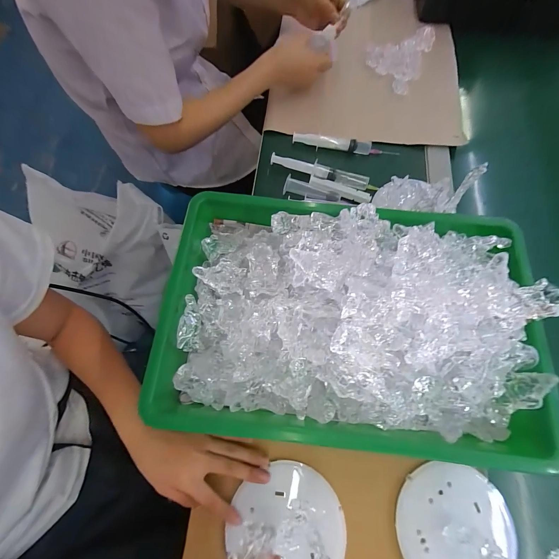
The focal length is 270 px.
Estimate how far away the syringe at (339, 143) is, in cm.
48.4
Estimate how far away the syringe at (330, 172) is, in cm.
46.2
